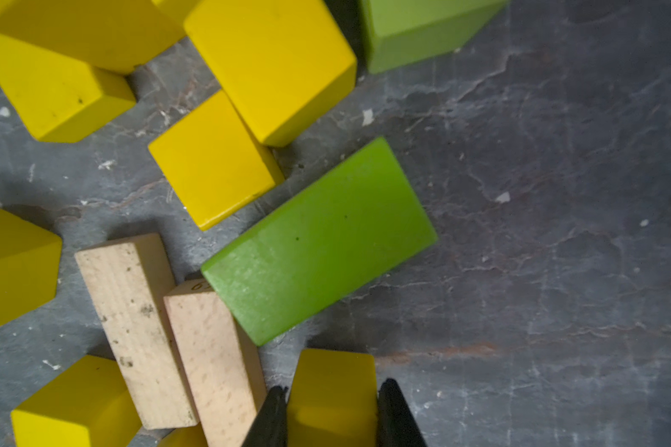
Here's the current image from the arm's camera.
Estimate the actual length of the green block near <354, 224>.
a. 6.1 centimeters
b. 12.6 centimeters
a
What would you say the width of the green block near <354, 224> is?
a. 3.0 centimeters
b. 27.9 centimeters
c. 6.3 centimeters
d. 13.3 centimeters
a
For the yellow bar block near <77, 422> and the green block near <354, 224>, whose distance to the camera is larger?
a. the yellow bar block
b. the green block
a
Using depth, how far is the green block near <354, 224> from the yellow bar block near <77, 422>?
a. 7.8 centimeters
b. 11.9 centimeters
b
